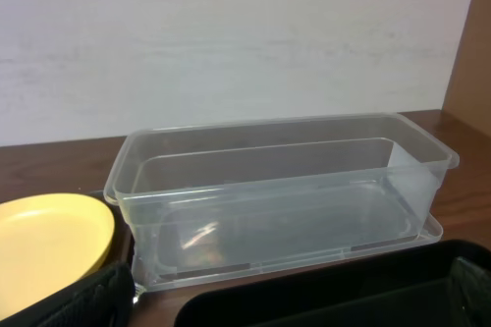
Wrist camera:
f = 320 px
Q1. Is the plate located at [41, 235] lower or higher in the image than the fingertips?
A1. higher

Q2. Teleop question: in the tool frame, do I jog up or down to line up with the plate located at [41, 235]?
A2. down

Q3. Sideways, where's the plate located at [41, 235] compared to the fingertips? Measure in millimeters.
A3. left by 261

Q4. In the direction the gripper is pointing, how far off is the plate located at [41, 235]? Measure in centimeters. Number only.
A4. 20.5

